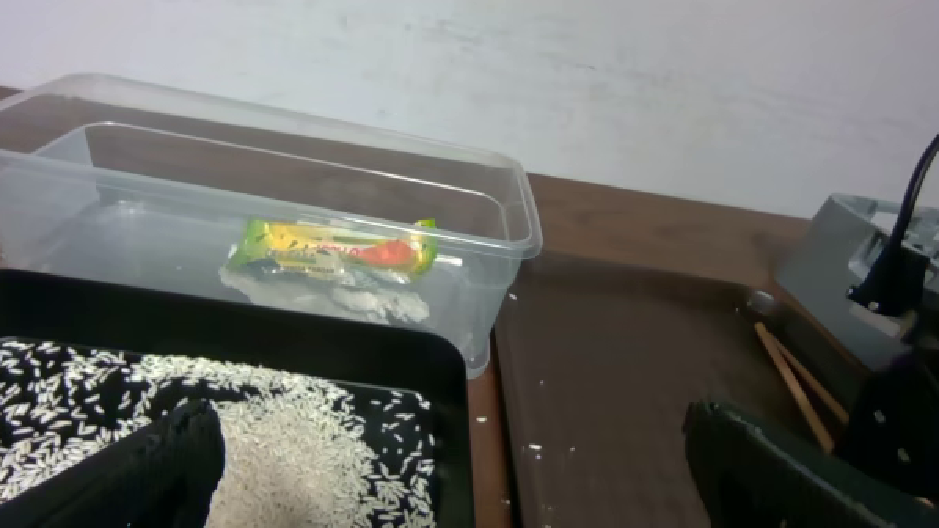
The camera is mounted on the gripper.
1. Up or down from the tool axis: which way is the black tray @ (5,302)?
Move the gripper down.
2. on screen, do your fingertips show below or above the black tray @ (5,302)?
In the image, the fingertips are below the black tray @ (5,302).
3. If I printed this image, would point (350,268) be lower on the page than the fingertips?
No.
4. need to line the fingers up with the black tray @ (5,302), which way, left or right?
Left.
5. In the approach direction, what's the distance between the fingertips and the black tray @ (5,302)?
Around 6.2 inches to go.
